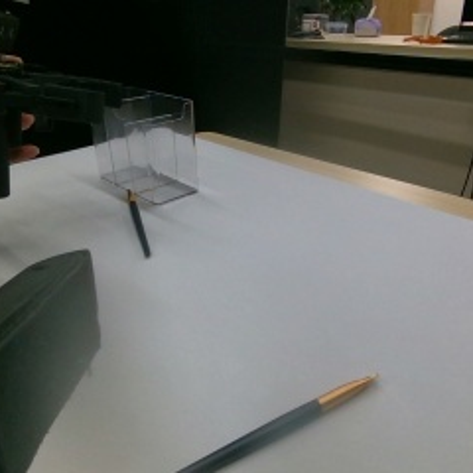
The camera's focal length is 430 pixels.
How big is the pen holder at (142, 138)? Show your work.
Actual size ≈ 12.3 cm
Edge pixels: (144, 91), (144, 198)
Size in pixels = 198 − 91 = 107 px
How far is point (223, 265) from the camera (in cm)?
35.3
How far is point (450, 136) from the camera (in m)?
1.472
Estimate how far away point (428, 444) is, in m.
0.206
